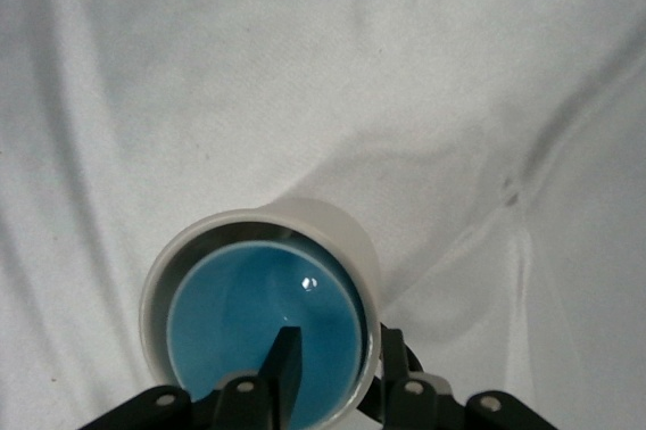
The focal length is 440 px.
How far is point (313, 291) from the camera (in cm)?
20.3
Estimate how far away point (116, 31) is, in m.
0.245
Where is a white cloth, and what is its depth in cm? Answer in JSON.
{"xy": [502, 91], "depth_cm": 23.1}
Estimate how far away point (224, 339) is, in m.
0.185
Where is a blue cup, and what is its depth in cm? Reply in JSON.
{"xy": [251, 288], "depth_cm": 19.6}
